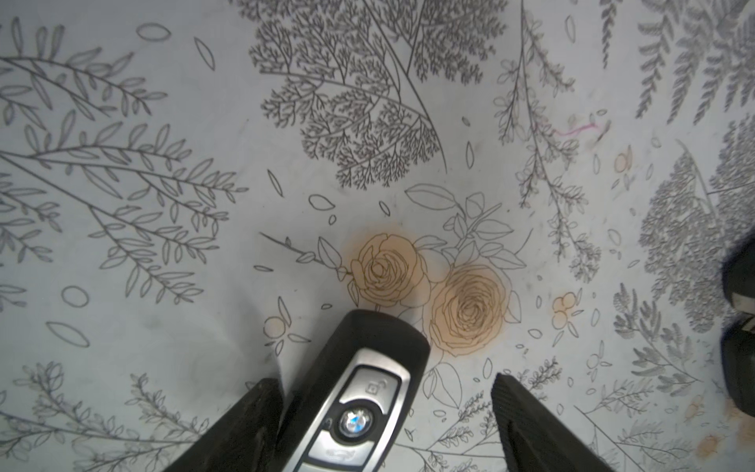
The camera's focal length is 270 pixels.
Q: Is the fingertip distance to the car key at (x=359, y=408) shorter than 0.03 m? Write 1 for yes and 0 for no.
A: 1
